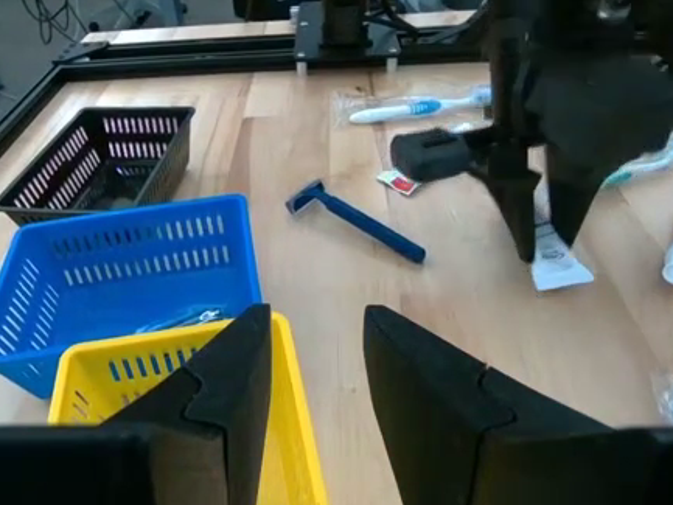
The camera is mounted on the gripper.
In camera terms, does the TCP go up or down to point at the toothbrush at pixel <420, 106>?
Head up to aim at the toothbrush at pixel <420, 106>.
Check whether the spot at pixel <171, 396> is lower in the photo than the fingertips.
Yes.
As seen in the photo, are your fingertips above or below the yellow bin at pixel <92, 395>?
The fingertips appear above the yellow bin at pixel <92, 395> in the photo.
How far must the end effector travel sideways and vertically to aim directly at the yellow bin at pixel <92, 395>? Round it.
Shift 10cm left and 10cm down.
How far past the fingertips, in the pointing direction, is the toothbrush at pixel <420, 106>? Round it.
Roughly 43cm.
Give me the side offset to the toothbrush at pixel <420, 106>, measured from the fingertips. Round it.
Roughly 13cm right.
